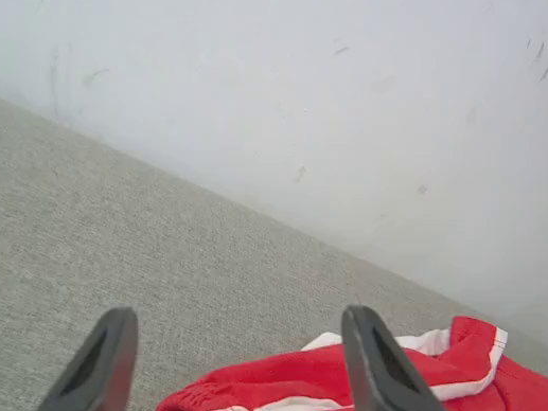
Seen from the camera, the spot at pixel <449, 63> lies at a depth of 0.496 m.
The estimated distance from the spot at pixel <253, 283> to the spot at pixel <482, 281> is 0.400 m.
Between the spot at pixel <304, 399> and the spot at pixel <11, 18>, the one lying at greater depth is the spot at pixel <11, 18>.
